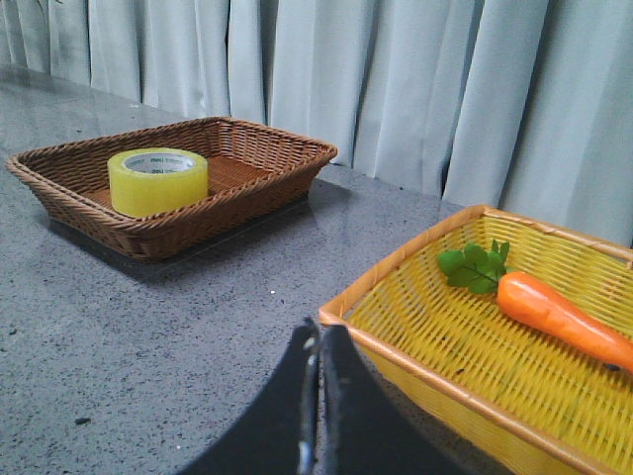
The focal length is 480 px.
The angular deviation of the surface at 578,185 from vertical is 3°.
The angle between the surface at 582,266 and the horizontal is 62°.
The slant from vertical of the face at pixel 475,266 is 16°.
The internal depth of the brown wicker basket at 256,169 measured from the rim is 5.4cm.
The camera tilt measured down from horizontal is 28°.
